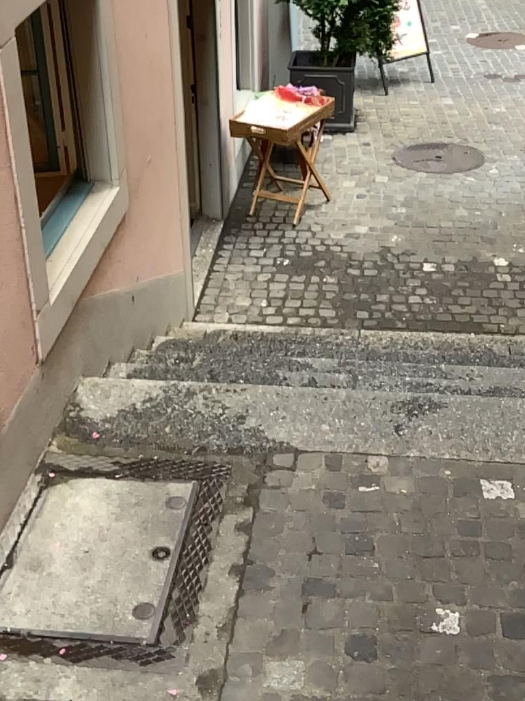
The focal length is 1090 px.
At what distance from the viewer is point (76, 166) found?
4.04 metres

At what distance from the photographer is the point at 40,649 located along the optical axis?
3.02 metres

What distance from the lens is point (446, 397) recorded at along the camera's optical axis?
13.2 ft

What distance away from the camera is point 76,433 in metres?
3.87

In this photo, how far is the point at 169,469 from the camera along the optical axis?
3684 mm

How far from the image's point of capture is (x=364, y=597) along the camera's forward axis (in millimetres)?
3163

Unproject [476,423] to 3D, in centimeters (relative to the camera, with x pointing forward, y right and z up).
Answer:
(387, 75, -25)

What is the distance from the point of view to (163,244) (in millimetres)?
4814

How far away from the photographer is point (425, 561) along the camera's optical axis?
129 inches

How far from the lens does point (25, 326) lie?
3495 millimetres

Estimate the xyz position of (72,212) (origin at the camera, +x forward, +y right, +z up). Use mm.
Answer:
(3956, -690, 497)

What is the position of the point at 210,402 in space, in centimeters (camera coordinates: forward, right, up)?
(402, -19, -19)
